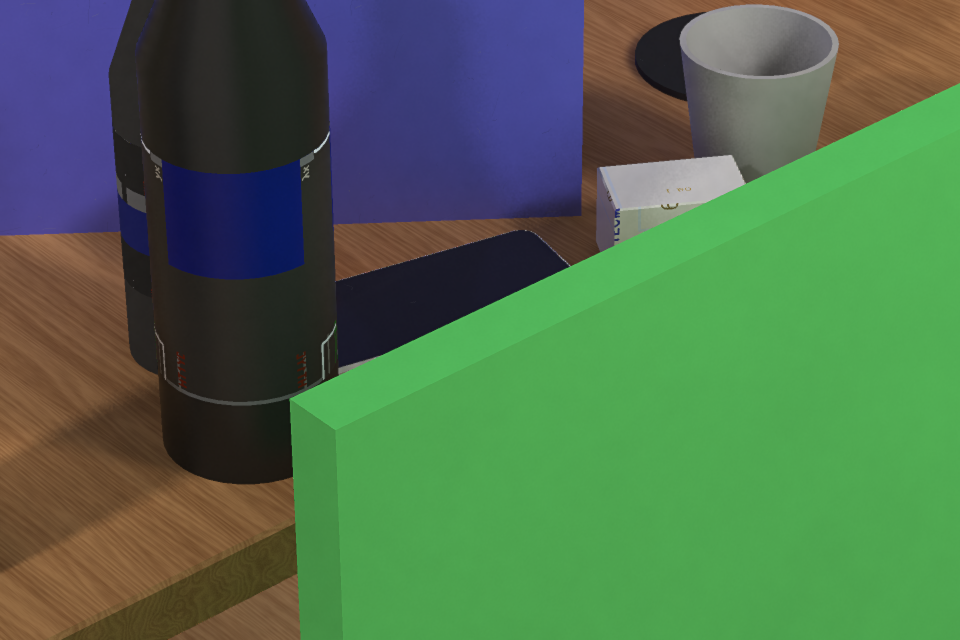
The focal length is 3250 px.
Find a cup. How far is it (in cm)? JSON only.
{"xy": [757, 84], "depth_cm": 148.8}
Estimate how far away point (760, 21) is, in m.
1.548
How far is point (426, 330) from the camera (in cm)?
144.2
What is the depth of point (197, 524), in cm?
133.6
